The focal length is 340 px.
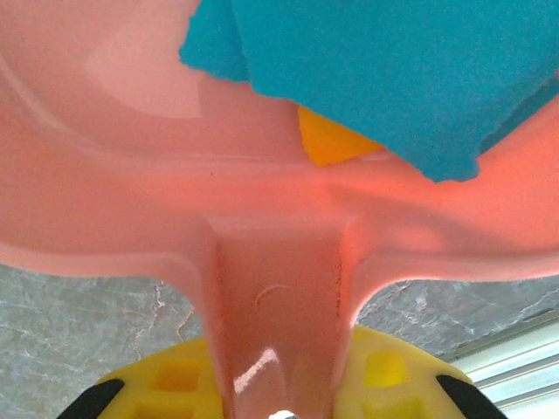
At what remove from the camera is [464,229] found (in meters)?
0.062

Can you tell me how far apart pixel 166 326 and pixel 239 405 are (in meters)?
0.105

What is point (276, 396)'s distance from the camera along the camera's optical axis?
7.5 cm

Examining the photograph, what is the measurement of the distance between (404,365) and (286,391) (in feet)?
0.085

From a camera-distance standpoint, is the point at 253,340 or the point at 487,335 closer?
the point at 253,340

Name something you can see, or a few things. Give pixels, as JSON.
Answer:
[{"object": "dustpan", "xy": [122, 201]}, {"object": "paper scraps", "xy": [393, 70]}]

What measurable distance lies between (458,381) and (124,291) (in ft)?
0.452

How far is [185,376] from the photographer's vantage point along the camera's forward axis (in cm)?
7.3

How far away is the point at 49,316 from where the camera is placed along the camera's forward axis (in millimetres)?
166

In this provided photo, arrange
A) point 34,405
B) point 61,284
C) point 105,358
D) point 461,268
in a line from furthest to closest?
point 34,405
point 105,358
point 61,284
point 461,268

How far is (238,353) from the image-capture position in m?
0.072

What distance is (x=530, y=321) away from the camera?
16.8 centimetres

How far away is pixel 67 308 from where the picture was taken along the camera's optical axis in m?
0.163

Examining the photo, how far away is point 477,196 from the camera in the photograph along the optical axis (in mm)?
66

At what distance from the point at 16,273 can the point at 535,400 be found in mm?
293

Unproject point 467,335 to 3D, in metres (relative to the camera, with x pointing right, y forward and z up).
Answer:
(0.097, 0.172, -0.063)

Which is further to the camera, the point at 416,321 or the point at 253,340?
the point at 416,321

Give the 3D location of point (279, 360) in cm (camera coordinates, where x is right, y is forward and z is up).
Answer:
(0.1, 7.2, -3.2)
